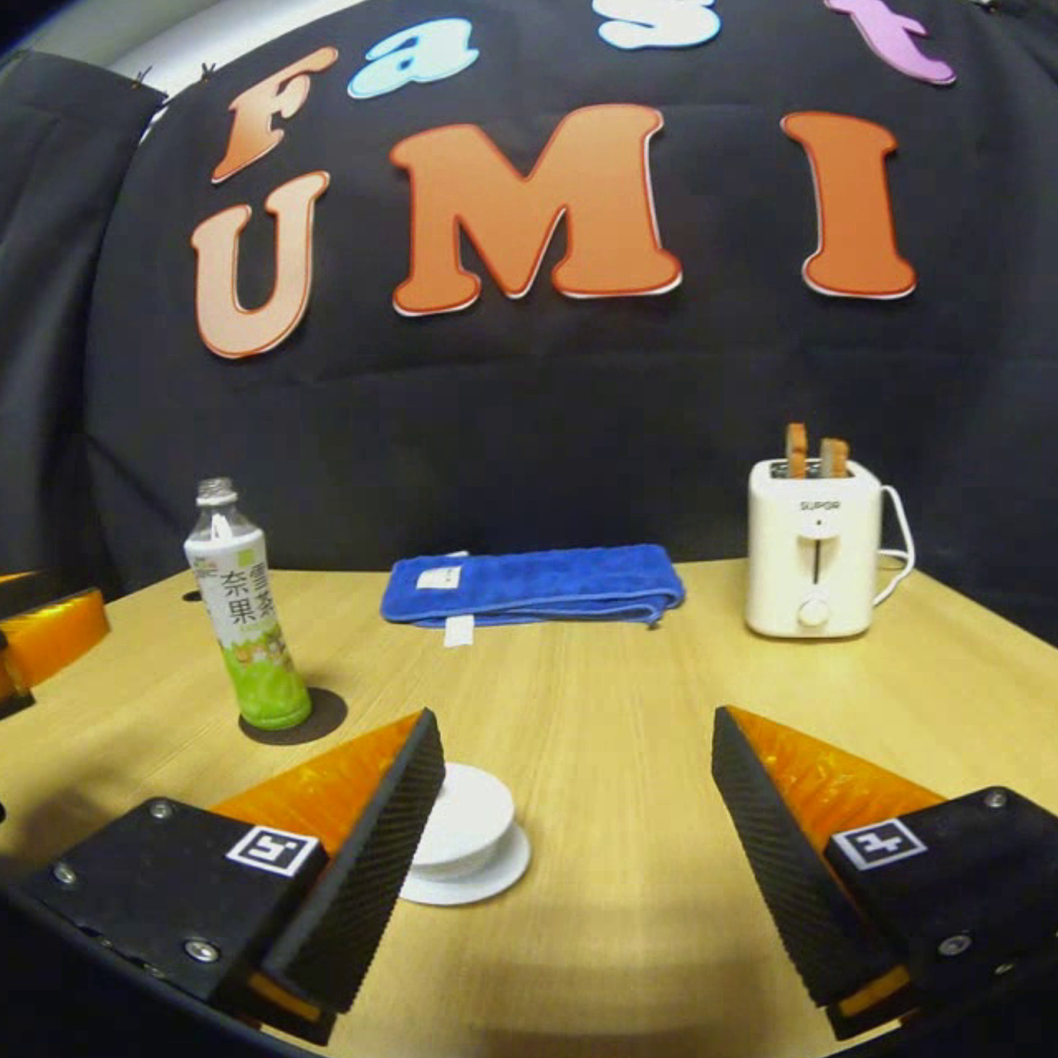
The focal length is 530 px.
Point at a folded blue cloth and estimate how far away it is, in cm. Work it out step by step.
Position in the image: (532, 585)
Edge pixels: (379, 606), (681, 582)
Apparent size = √((681 − 379)² + (606 − 582)²) = 303 px
Real size ≈ 35.5 cm
Distance = focal length × real size ÷ apparent size = 530 × 35.5 ÷ 303 = 62.1 cm
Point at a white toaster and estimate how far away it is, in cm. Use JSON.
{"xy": [817, 548], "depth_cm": 41.5}
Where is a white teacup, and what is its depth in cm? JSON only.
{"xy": [466, 835], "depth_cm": 16.5}
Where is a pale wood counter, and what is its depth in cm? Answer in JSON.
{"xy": [631, 739], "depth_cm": 31.7}
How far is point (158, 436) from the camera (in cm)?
75.4
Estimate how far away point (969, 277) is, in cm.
51.4
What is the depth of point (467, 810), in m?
0.180
